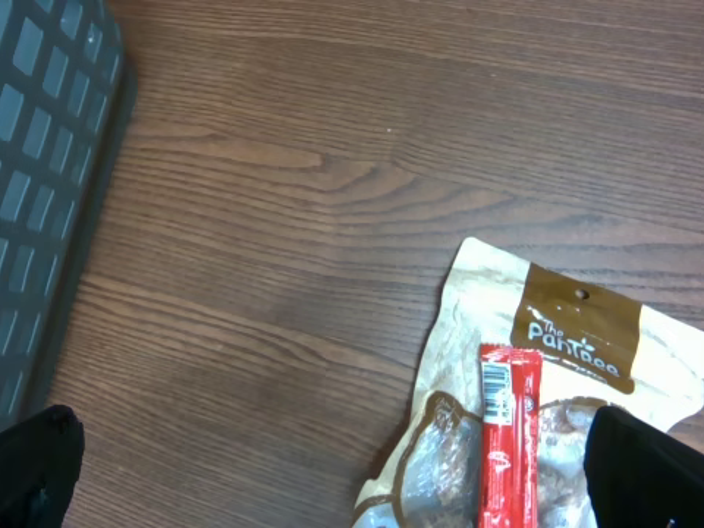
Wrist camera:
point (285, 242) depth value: 12.8 inches
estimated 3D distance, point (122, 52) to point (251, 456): 11.4 inches
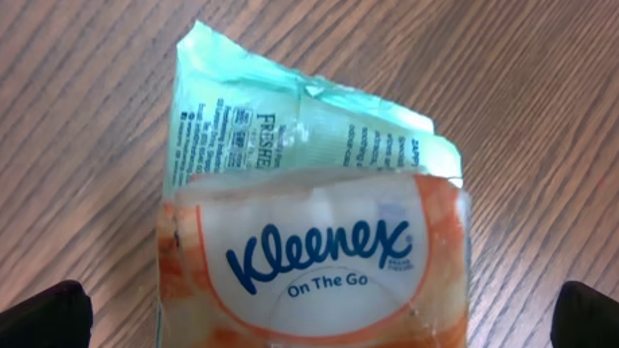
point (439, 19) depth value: 8.3 inches
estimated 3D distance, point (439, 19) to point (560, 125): 3.3 inches
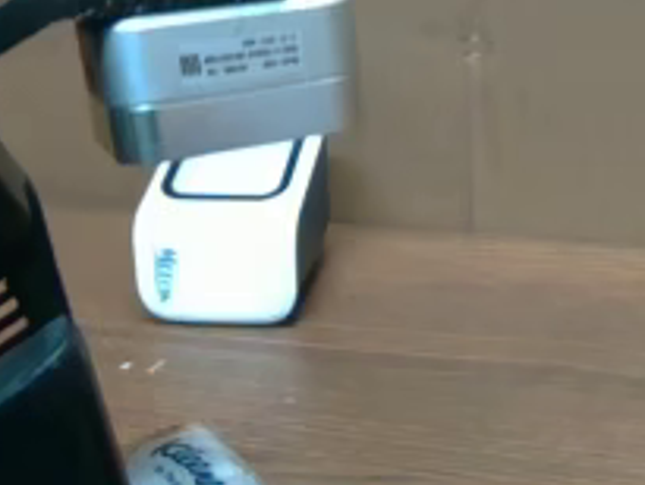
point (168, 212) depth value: 21.9 inches
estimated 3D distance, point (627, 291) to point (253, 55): 17.3 inches
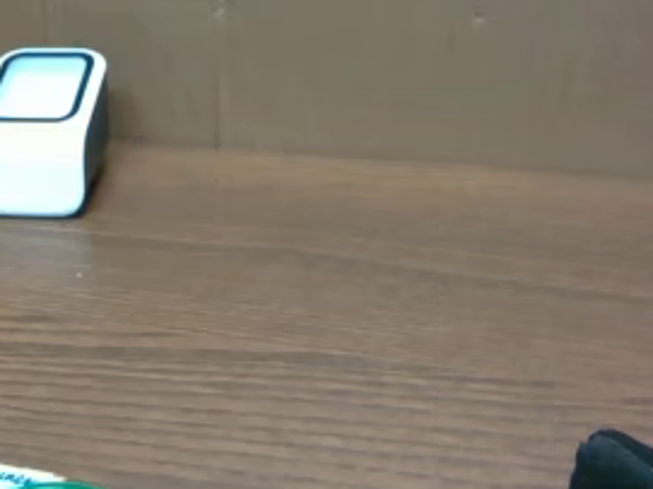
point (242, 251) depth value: 19.8 inches
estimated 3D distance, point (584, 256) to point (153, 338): 10.7 inches
